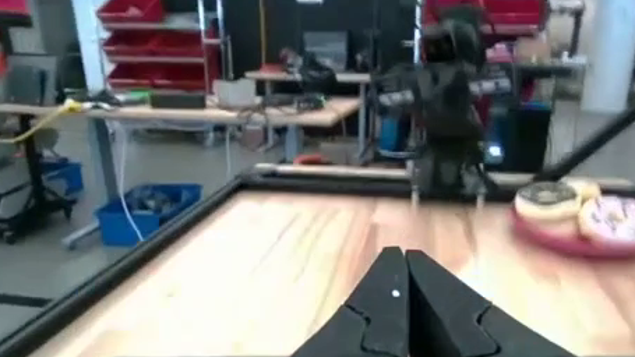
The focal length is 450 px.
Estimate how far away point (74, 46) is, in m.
4.445
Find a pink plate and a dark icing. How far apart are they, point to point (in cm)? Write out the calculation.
Pink plate: pixel (578, 247), depth ≈ 54.1 cm
Dark icing: pixel (544, 193), depth ≈ 60.3 cm
Difference in the image plane ≈ 6.8 cm
Depth difference = 60.3 - 54.1 = 6.2 cm
Distance = √(difference in the image plane² + depth difference²) = √(6.8² + 6.2²) = 9.2 cm
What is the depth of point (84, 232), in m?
2.590
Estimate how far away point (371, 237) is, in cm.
61.0
